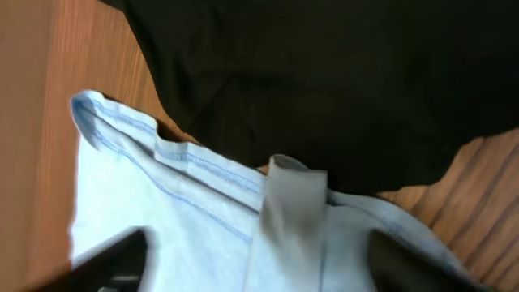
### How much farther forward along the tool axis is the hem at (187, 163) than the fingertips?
Roughly 9.9 cm.

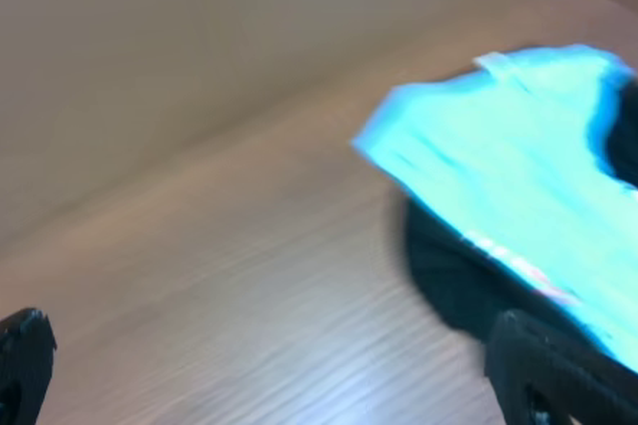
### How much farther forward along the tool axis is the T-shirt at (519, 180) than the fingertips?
Roughly 30.6 cm.

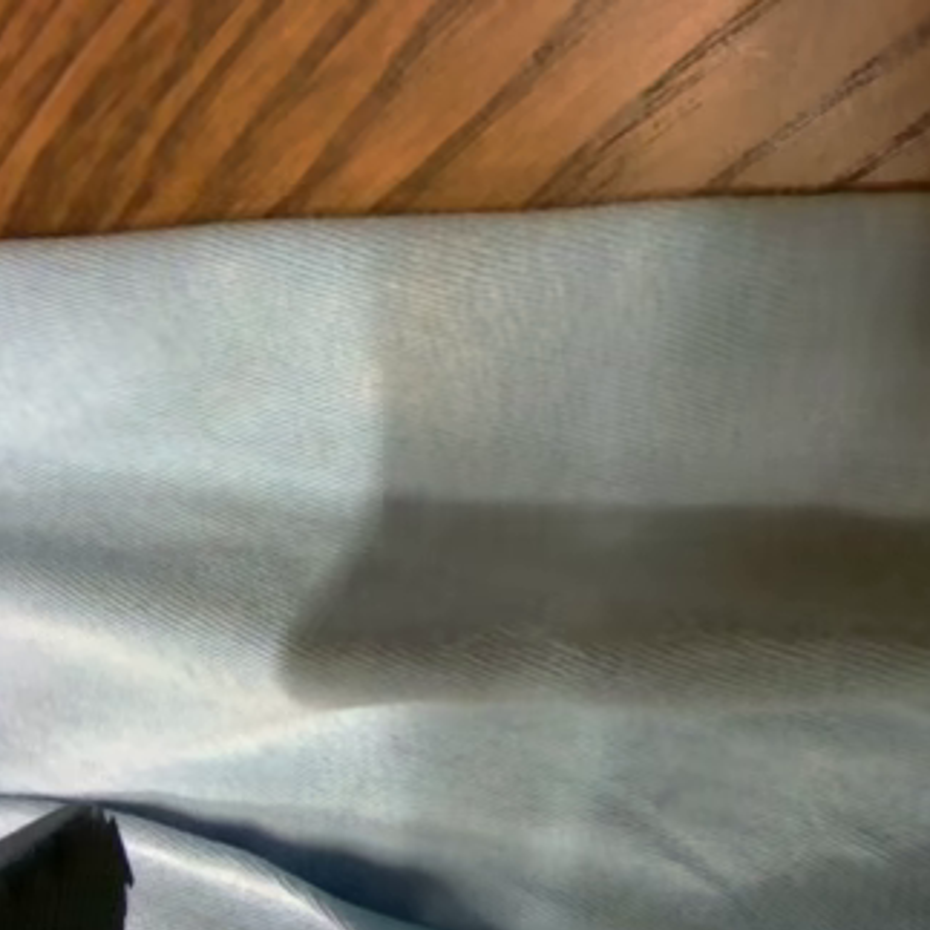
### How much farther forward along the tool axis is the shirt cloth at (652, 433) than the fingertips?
Roughly 3.3 cm.

